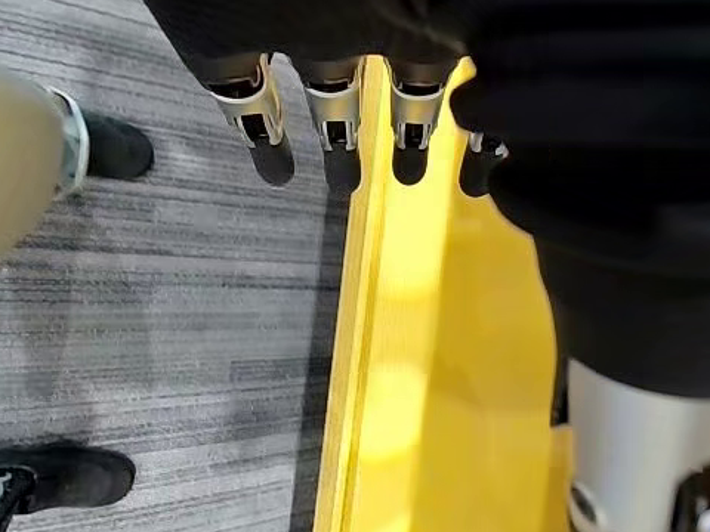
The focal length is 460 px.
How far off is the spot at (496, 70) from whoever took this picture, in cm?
5.6 centimeters

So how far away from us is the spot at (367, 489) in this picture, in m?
0.483 meters

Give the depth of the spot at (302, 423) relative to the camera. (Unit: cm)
65.1 centimeters

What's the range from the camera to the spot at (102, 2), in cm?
50.8 centimeters

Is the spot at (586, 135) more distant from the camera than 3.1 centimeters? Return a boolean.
true

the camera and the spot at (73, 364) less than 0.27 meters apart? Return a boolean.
false

